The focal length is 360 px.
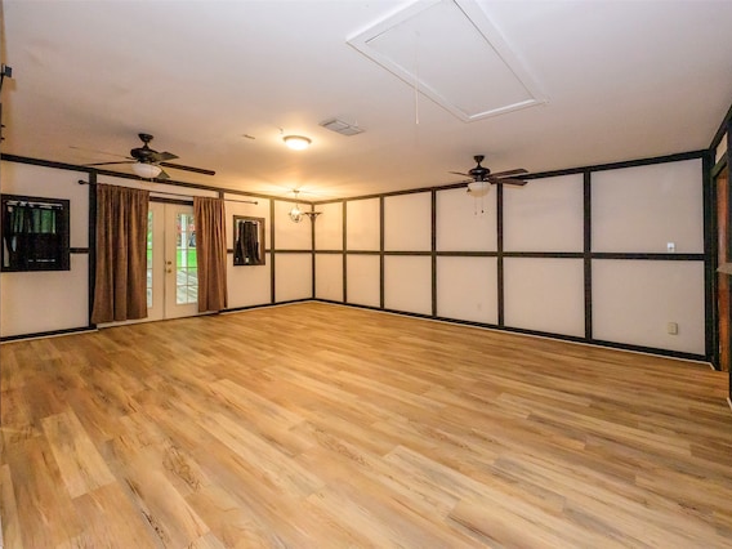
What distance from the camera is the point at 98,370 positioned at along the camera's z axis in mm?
3927

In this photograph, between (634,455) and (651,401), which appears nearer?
(634,455)

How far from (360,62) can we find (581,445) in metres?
2.98

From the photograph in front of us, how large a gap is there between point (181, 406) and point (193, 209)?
15.9ft

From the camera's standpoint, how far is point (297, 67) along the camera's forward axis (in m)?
2.47

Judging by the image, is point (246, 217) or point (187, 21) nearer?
point (187, 21)

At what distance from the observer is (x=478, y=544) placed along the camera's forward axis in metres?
1.59

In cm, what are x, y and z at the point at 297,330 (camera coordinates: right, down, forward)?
(-112, 92, 591)

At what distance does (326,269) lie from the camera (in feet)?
29.2

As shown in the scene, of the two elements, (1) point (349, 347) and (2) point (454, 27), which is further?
(1) point (349, 347)

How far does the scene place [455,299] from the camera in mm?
6571

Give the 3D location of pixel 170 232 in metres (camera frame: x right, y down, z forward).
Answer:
(-3.55, -0.76, 6.66)

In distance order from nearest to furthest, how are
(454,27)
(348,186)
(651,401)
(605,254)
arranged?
(454,27) → (651,401) → (605,254) → (348,186)

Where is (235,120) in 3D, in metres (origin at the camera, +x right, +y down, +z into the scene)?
(-1.26, -1.49, 3.51)

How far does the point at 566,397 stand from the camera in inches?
124

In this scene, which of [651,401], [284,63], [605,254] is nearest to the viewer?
[284,63]

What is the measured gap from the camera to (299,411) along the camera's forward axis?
292 cm

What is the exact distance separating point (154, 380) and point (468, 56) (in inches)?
155

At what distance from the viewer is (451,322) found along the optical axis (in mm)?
6573

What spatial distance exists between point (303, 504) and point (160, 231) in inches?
240

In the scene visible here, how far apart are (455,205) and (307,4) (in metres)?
5.05

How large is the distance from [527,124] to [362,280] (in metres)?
5.22

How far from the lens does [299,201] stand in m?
8.80
